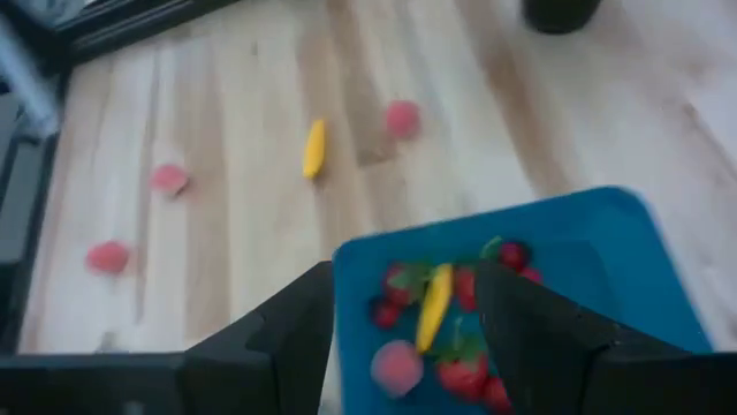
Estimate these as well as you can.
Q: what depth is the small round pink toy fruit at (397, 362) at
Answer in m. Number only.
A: 0.242
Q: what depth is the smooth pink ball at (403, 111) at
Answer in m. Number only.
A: 0.319
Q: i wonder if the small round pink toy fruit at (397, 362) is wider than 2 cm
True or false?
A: True.
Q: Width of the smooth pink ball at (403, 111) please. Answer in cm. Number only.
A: 2.9
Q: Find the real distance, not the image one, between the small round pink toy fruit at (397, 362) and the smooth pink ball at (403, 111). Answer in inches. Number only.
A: 7.9
